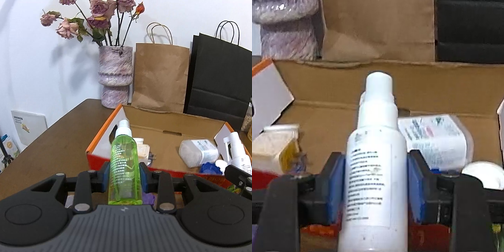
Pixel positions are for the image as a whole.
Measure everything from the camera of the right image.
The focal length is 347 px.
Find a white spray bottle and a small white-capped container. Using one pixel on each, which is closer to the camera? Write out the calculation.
White spray bottle: at (375, 170), depth ≈ 12.7 cm
Small white-capped container: at (272, 149), depth ≈ 31.3 cm
Comparison: 12.7 < 31.3
Answer: white spray bottle
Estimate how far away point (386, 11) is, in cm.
55.0
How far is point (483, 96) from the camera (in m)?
0.405
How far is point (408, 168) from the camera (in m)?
0.133
